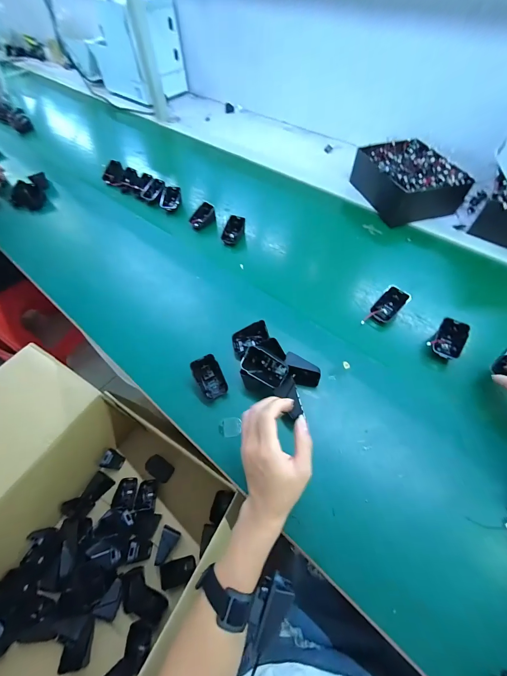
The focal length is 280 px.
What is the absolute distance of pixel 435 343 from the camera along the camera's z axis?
489 mm

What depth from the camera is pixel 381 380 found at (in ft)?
1.537

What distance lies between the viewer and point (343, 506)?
0.409m

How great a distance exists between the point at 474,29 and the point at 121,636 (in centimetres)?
183.0

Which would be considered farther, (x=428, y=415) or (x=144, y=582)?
(x=144, y=582)

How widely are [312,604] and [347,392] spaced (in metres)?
0.328

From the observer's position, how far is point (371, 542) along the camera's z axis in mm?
384

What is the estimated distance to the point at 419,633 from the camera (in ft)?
1.071

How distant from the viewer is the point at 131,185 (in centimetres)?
76.7

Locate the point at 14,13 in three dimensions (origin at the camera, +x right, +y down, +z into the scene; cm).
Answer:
(-127.6, -173.2, 147.4)

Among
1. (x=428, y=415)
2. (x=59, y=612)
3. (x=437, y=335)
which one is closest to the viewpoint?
(x=428, y=415)

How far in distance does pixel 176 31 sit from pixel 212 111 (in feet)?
1.000

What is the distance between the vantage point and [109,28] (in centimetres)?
100.2

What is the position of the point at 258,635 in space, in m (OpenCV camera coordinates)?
(0.006, 0.330, 0.306)

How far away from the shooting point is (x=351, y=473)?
0.419m

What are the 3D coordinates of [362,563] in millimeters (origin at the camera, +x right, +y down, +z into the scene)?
(148, 306, 375)

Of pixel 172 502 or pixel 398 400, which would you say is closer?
pixel 398 400

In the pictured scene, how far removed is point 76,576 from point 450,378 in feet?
2.661

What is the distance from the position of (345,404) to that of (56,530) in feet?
2.291

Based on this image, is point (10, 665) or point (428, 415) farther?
point (10, 665)

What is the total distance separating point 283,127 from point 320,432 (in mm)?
1117

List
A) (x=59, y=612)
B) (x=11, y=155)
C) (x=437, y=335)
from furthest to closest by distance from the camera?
(x=11, y=155) → (x=59, y=612) → (x=437, y=335)

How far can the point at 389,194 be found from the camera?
679 millimetres
